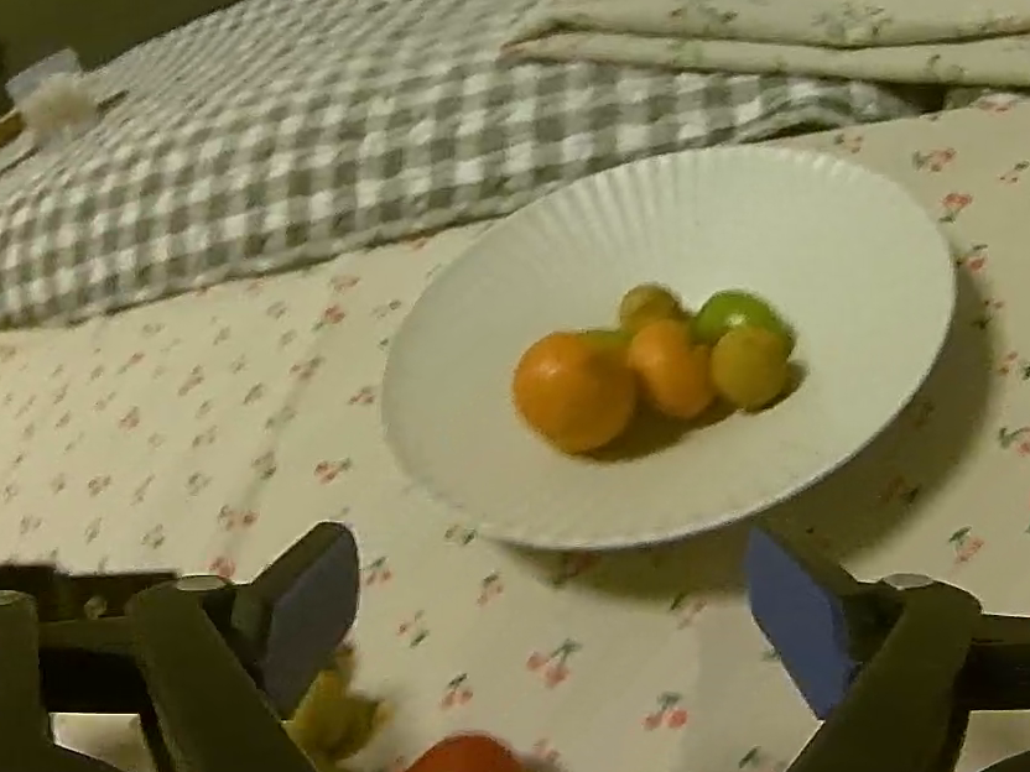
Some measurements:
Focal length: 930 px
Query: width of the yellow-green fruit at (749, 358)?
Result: 1 inch.
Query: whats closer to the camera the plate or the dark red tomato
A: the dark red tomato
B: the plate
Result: A
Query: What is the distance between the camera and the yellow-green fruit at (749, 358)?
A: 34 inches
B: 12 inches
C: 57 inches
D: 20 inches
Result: B
